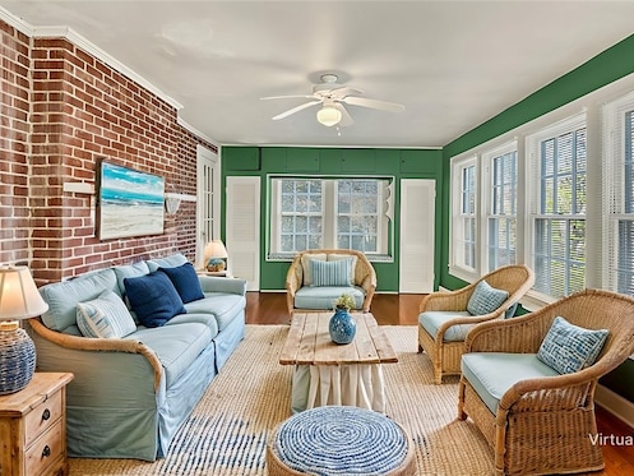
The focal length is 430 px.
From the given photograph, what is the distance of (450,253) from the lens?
262 inches

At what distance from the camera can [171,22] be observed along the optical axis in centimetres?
266

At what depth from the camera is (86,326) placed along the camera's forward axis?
2.58 m

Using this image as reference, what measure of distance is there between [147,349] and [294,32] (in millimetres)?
2122

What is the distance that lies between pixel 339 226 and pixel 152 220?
386 cm

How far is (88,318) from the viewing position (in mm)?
2584

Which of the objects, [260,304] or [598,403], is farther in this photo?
[260,304]

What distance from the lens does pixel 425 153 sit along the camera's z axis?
23.8ft

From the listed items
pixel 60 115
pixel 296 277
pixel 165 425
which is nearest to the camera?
pixel 165 425

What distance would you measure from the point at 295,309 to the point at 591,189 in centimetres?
302

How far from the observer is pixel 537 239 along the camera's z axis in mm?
4114

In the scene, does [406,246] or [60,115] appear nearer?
[60,115]

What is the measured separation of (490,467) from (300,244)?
5.52 metres

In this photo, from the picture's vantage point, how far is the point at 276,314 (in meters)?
5.83

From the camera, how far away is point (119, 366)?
2388mm

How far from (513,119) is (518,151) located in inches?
16.7

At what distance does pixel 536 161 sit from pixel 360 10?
2.56m

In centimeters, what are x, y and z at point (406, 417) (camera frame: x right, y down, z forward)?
(60, 120, 285)

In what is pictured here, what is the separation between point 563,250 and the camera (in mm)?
3683

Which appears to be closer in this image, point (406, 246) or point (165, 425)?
point (165, 425)

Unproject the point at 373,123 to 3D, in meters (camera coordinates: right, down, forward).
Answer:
(0.71, -1.46, 5.40)

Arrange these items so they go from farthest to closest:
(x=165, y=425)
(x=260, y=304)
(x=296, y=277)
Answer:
(x=260, y=304) → (x=296, y=277) → (x=165, y=425)

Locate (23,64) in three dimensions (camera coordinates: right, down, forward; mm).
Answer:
(-1896, -1123, 2800)
